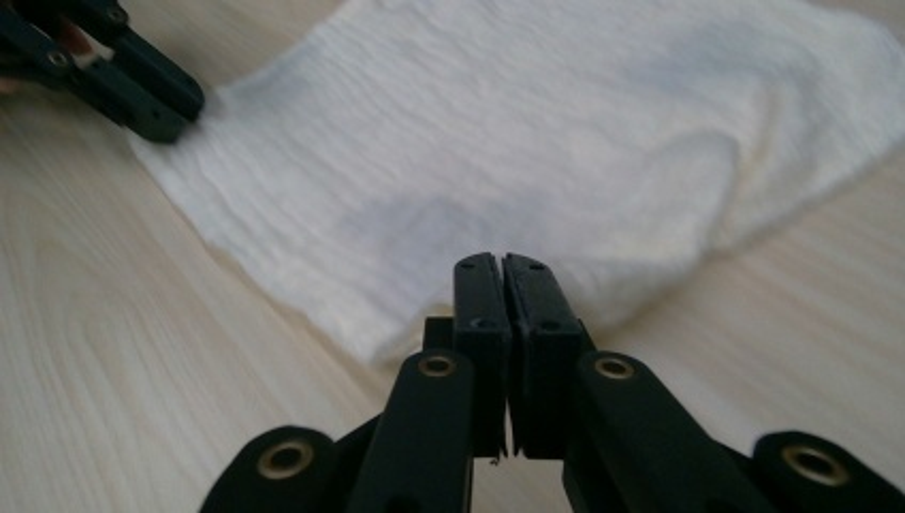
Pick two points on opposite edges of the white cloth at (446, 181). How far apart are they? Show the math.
Real size ≈ 29.5 cm
Endpoints: (156, 181), (848, 181)
Size in pixels = 848 − 156 = 692 px
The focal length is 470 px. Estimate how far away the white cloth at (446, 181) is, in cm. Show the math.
Distance from the camera = focal length × real size / size in pixels = 470 × 29.5 / 692 = 20.0 cm
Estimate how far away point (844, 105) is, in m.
0.20
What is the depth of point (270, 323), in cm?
17.1
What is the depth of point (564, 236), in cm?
18.0
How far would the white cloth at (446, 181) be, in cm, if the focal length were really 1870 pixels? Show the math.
Distance from the camera = focal length × real size / size in pixels = 1870 × 29.5 / 692 = 79.7 cm
